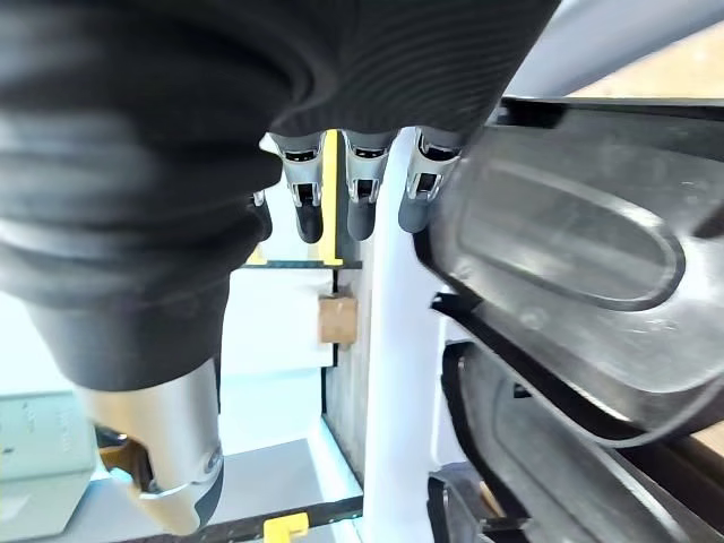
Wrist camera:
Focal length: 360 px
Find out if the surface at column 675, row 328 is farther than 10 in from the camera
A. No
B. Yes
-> A
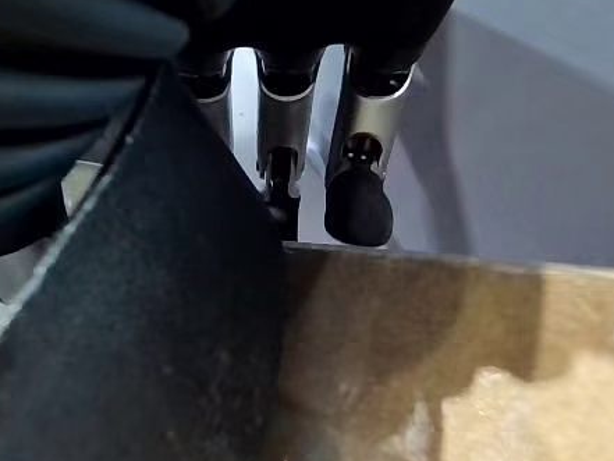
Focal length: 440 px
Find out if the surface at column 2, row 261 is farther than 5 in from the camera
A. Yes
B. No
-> B
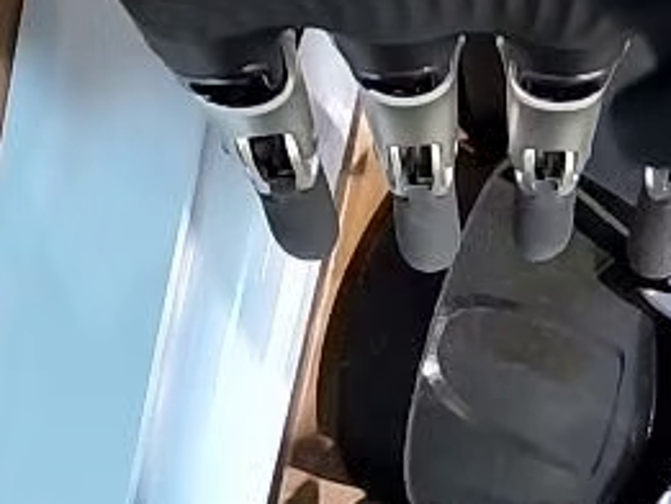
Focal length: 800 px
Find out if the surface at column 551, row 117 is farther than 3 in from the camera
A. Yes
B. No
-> A
